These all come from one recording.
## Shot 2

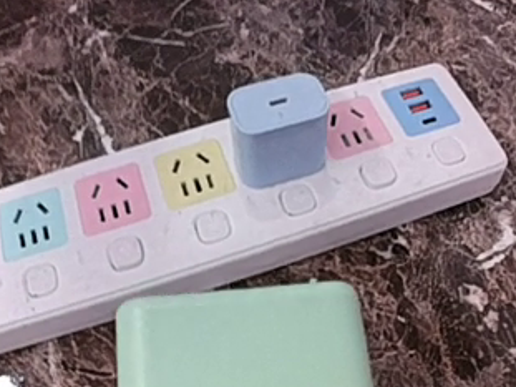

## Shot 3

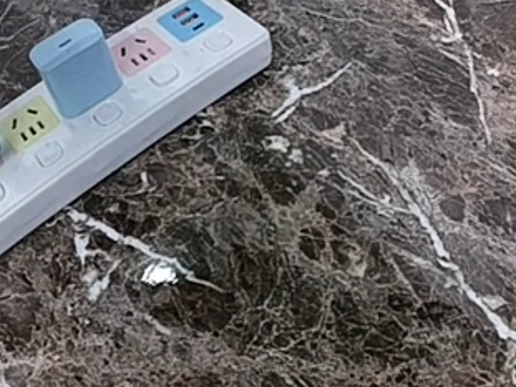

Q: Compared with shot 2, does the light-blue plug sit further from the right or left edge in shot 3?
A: Right
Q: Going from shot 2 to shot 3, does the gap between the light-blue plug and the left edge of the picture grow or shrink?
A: Shrink
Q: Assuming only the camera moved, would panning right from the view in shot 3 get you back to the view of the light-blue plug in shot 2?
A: No
